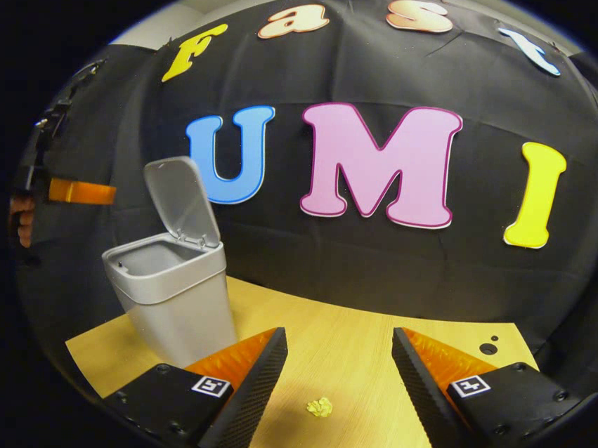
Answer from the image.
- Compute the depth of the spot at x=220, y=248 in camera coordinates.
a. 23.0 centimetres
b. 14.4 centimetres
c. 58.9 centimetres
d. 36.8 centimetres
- d.
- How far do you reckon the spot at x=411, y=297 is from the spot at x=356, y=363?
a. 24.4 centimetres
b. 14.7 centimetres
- a.
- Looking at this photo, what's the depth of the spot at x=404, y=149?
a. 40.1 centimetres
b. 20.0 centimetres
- a.
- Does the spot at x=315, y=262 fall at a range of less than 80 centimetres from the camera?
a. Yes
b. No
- a.
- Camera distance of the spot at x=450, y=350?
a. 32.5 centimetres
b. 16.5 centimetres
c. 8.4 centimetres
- c.
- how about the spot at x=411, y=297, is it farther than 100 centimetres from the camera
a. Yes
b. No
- b.
